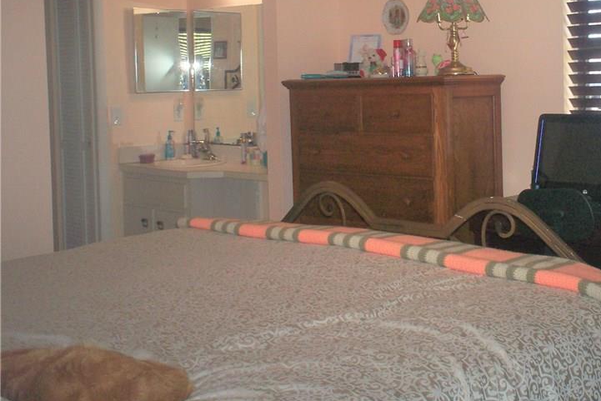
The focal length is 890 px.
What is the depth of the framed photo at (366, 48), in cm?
488.6
